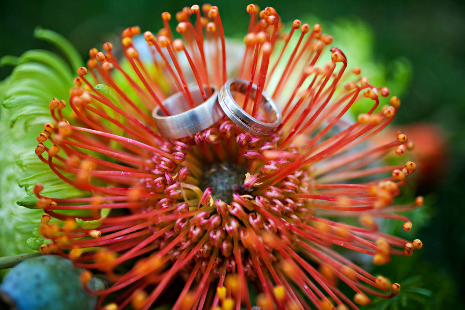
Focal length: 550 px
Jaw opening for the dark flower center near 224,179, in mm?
About 14 millimeters
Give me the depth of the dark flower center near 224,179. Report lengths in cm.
About 18.5 centimeters
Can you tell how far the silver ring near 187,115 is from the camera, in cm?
About 17.1 centimeters
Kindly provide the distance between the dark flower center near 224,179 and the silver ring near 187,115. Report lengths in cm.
About 2.7 centimeters
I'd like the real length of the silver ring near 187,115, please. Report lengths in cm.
About 2.1 centimeters
